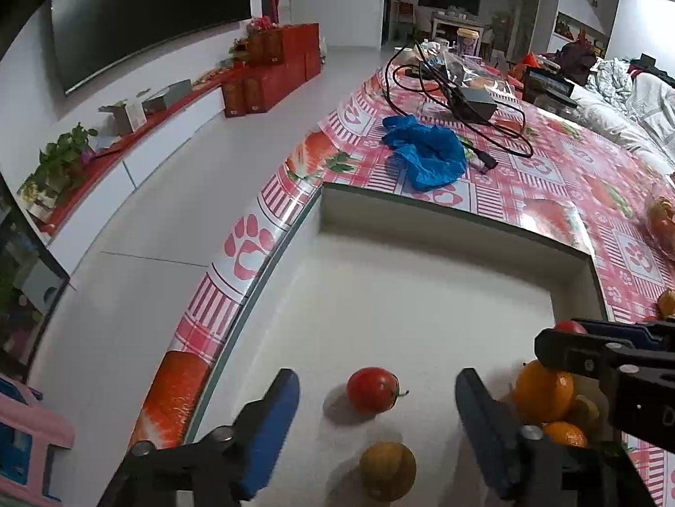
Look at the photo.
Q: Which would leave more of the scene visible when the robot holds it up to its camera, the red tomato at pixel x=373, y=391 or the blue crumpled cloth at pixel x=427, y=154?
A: the red tomato
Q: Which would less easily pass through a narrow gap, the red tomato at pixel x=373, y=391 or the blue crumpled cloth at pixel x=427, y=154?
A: the blue crumpled cloth
